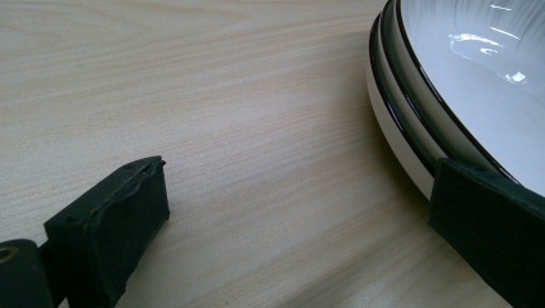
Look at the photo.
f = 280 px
Looking at this photo, what's the depth of the point at (107,140) (cm)? Answer in JSON.
Answer: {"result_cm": 10.7}
Tell me how far it is between the point at (107,140) and the point at (216,258). Answer in cm. Answer in JSON.
Answer: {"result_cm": 6.2}
What is the distance between the point at (184,254) and the point at (399,64), measured point to point (cm)? Answer in JSON.
Answer: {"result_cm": 10.2}
Distance of the point at (75,164) from the lens (cm)? Answer in JSON.
Answer: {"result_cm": 9.9}
Tell me the distance from the viewpoint to the point at (285,209). Answer in cm. Answer in JSON.
Answer: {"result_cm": 11.0}
How far does the camera sit from the point at (216,258) (cm)? Answer in JSON.
Answer: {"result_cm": 9.5}
I want to know how far the point at (27,143) is from the camera. Answer in cm. Answer in JSON.
Answer: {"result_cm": 9.9}
